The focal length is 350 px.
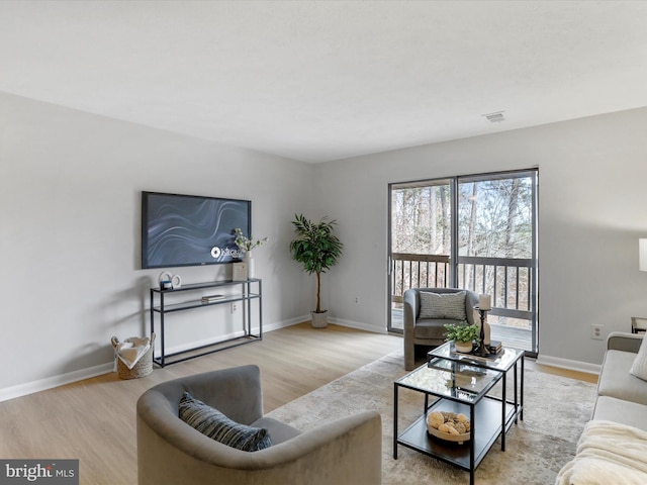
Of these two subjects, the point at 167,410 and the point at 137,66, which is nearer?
the point at 167,410

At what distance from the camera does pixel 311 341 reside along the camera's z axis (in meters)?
4.71

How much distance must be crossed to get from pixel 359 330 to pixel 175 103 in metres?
3.79

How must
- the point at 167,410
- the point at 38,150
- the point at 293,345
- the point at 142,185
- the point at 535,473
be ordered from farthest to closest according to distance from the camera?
1. the point at 293,345
2. the point at 142,185
3. the point at 38,150
4. the point at 535,473
5. the point at 167,410

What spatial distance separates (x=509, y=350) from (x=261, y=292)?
3.13m

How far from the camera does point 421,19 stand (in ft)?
6.44

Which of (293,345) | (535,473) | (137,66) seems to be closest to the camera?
(535,473)

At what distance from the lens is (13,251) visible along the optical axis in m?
3.05

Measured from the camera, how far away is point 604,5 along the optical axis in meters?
1.84

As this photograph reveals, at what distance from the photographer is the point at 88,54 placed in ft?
7.66

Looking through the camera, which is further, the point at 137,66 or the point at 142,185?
the point at 142,185

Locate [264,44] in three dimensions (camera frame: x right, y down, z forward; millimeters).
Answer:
(-377, -1259, 2229)

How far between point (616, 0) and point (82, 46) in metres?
3.09

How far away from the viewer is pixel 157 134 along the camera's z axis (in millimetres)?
3957

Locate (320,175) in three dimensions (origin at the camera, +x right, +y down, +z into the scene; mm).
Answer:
(-42, -1119, 5824)

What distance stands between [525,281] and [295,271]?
3.23 m

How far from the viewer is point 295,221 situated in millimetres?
5648

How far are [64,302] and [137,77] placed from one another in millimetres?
2218

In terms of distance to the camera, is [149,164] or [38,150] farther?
[149,164]

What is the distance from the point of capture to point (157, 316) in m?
3.99

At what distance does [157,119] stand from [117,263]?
156 cm

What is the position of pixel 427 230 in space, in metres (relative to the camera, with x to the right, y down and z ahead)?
(1.42, -0.16, 4.81)

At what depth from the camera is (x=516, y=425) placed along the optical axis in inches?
101
